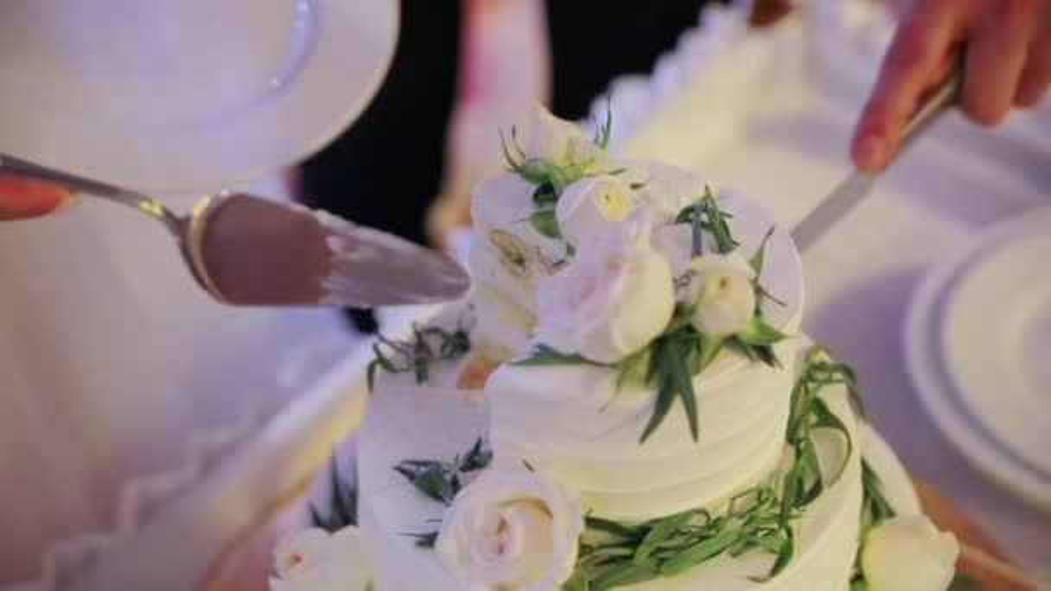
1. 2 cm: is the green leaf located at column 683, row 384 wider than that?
no
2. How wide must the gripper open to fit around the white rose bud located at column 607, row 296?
The true width of the white rose bud located at column 607, row 296 is 5 cm.
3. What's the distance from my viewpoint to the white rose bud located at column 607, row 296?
In camera coordinates, the white rose bud located at column 607, row 296 has a depth of 64 cm.
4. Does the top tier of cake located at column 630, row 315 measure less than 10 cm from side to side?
no
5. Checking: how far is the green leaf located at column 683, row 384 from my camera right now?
Measured from the camera, the green leaf located at column 683, row 384 is 67 cm away.
